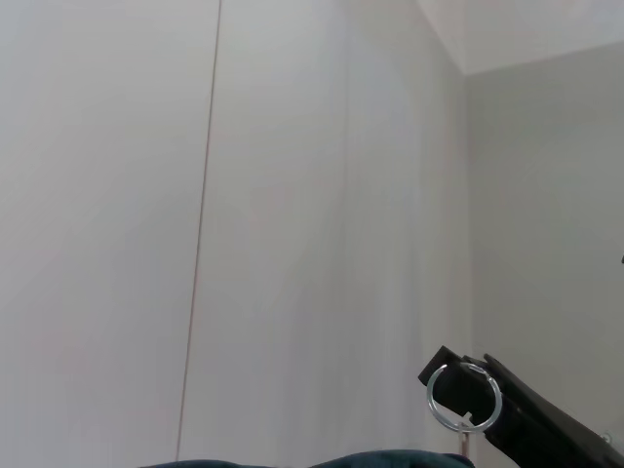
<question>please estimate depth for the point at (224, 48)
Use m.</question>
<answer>0.78</answer>
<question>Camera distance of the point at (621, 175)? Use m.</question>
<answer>1.57</answer>
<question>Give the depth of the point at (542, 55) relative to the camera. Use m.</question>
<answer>1.76</answer>
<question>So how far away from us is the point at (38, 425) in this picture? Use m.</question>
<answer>0.49</answer>
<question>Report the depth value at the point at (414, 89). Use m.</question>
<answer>1.42</answer>
